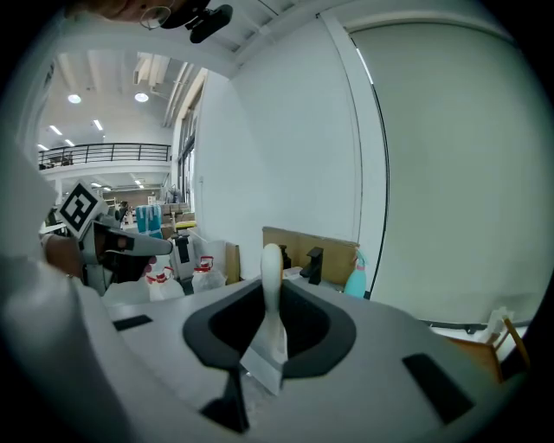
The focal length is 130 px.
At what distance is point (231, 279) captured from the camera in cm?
124.6

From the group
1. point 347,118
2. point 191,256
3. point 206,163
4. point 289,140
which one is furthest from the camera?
point 206,163

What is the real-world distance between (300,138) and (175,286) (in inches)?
49.94

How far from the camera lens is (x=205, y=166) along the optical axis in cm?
157.7

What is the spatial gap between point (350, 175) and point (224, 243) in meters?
1.236

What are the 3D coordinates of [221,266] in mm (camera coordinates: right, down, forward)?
(-589, 504, 1265)

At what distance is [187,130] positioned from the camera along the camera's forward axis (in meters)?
3.536

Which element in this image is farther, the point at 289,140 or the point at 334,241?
the point at 289,140

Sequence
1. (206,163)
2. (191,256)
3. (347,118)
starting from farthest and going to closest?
(206,163), (191,256), (347,118)

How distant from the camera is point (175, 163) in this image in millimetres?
4197

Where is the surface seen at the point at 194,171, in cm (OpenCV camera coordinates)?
(-140.5, -78.5, 193.1)

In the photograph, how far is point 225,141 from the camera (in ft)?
3.881

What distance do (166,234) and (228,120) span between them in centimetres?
211.4

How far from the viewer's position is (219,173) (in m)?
1.304

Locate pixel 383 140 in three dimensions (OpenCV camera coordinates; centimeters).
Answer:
(43.4, -31.7, 39.9)

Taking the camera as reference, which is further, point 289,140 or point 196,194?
point 196,194

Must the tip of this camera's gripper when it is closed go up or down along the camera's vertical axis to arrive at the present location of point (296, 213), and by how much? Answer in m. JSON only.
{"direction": "up", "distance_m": 0.080}

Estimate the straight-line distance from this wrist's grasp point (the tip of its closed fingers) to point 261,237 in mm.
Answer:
850

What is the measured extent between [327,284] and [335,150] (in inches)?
24.80

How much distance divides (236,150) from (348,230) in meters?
1.066

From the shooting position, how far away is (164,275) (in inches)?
27.73

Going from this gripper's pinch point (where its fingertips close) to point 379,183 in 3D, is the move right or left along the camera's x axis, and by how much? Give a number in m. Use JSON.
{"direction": "right", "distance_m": 0.410}

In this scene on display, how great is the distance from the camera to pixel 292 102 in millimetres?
648

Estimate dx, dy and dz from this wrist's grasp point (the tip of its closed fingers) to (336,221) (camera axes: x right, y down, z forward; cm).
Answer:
(28.4, -3.9, 47.8)

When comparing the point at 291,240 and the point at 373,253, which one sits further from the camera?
the point at 291,240

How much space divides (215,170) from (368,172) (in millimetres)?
1444

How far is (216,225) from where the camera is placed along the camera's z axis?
1466mm
